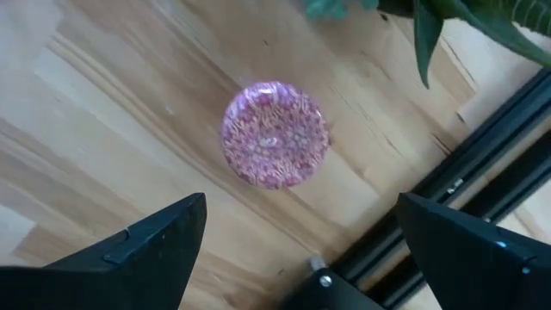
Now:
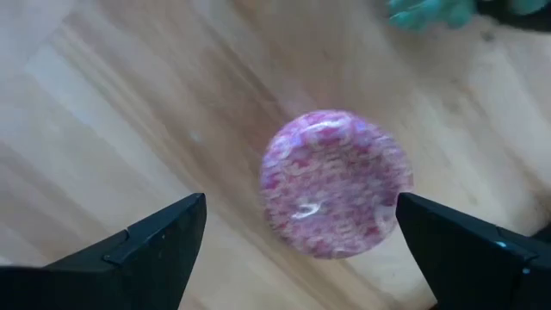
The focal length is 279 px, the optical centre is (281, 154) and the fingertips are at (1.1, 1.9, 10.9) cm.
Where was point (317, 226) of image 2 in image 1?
[264, 165]
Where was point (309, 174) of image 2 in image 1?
[253, 127]
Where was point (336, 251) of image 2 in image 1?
[280, 182]
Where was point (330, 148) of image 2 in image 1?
[265, 108]
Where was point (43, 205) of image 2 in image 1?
[60, 176]
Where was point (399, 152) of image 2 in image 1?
[313, 107]
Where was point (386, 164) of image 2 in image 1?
[306, 115]
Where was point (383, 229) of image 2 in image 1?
[312, 163]
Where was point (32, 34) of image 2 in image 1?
[32, 41]
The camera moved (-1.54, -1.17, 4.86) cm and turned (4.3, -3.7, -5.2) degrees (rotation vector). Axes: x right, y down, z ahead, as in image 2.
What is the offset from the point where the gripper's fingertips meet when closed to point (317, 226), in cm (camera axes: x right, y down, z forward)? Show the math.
Match in image 1: (264, 165)
Lens distortion: small
With the camera's turn undone = (264, 165) rotated by (-4.3, 3.7, 5.2) degrees = (280, 185)
Disparity in y = 185 - 226 = -41 px
Pixels from centre = 185 - 154 = 31 px
Depth = (focal length × move down - pixels from centre × move ahead) / disparity = (279 × (-1.17) - 31 × 4.86) / (-41) = (-326.43 - 150.66) / (-41) = -477.09 / (-41) = 11.6 cm
Right of the camera = (x - centre x) × depth / focal length = (317 - 281) × 11.6 / 279 = 1.5 cm
Down from the camera = (y - centre y) × depth / focal length = (226 - 154) × 11.6 / 279 = 3.0 cm
Offset = (right, down, depth) - fingertips = (1.5, 3.0, 11.6) - (1.1, 1.9, 10.9) = (0.4, 1.1, 0.7) cm
Between the fingers? maybe
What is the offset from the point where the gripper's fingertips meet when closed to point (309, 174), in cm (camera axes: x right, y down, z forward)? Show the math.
Match in image 1: (253, 127)
Lens distortion: small
With the camera's turn undone = (253, 127) rotated by (-4.3, 3.7, 5.2) degrees = (273, 146)
Disparity in x = 273 - 309 = -36 px
Pixels from centre = 273 - 281 = -8 px
Depth = (focal length × move right - pixels from centre × move ahead) / disparity = (279 × (-1.54) - (-8) × 4.86) / (-36) = (-429.66 - (-38.88)) / (-36) = -390.78 / (-36) = 10.9 cm
Right of the camera = (x - centre x) × depth / focal length = (309 - 281) × 10.9 / 279 = 1.1 cm
Down from the camera = (y - centre y) × depth / focal length = (174 - 154) × 10.9 / 279 = 0.8 cm
Offset = (right, down, depth) - fingertips = (1.1, 0.8, 10.9) - (1.1, 1.9, 10.9) = (0.0, -1.1, 0.0) cm
Between the fingers? maybe
